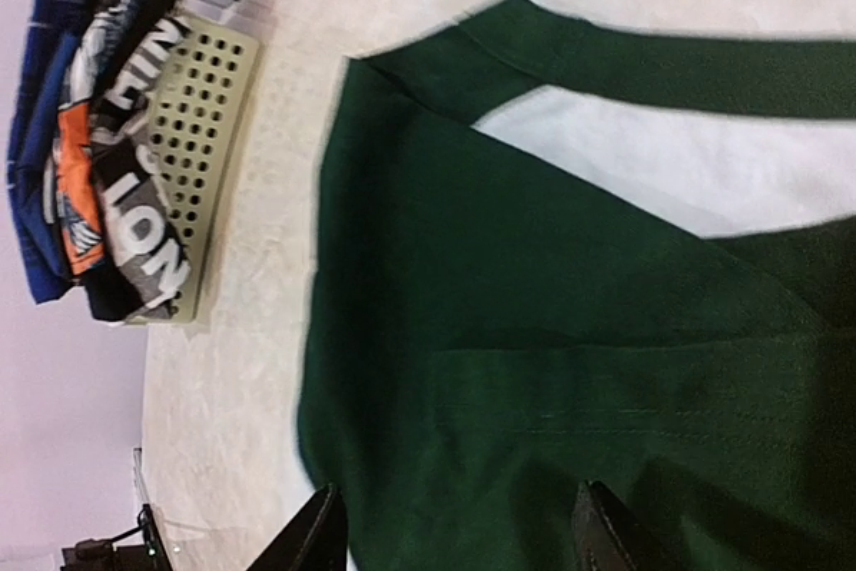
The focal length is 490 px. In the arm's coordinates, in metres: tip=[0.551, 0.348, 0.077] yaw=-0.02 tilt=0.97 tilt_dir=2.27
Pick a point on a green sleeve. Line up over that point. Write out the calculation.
Green sleeve: at (567, 347)
Spot straight below the gripper: (563, 476)
Offset right in the picture ≈ 0.004 m
Offset up in the picture ≈ 0.036 m
Picture right, in the arm's axes = (cos(yaw), sin(yaw)) = (cos(-0.02), sin(-0.02)) = (1.000, -0.020)
Picture up, in the arm's axes = (-sin(yaw), cos(yaw)) = (0.020, 1.000)
Move = offset right × picture right + offset up × picture up = 0.004 × (1.000, -0.020) + 0.036 × (0.020, 1.000) = (0.005, 0.036) m
New position = tip + move = (0.551, 0.348) + (0.005, 0.036) = (0.556, 0.384) m
Length of the move = √(0.005² + 0.036²) = 0.036 m
Lined up before the move (within 0.02 m)? 0.036 ≥ 0.02, so no
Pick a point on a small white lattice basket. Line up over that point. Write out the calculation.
Small white lattice basket: at (195, 132)
Spot straight below the gripper: (563, 476)
Offset right in the picture ≈ -0.315 m
Offset up in the picture ≈ 0.226 m
Picture right, in the arm's axes = (cos(yaw), sin(yaw)) = (cos(-0.02), sin(-0.02)) = (1.000, -0.020)
Picture up, in the arm's axes = (-sin(yaw), cos(yaw)) = (0.020, 1.000)
Move = offset right × picture right + offset up × picture up = -0.315 × (1.000, -0.020) + 0.226 × (0.020, 1.000) = (-0.310, 0.232) m
New position = tip + move = (0.551, 0.348) + (-0.310, 0.232) = (0.241, 0.580) m
Length of the move = √((-0.310)² + 0.232²) = 0.387 m
Lined up before the move (within 0.02 m)? 0.387 ≥ 0.02, so no
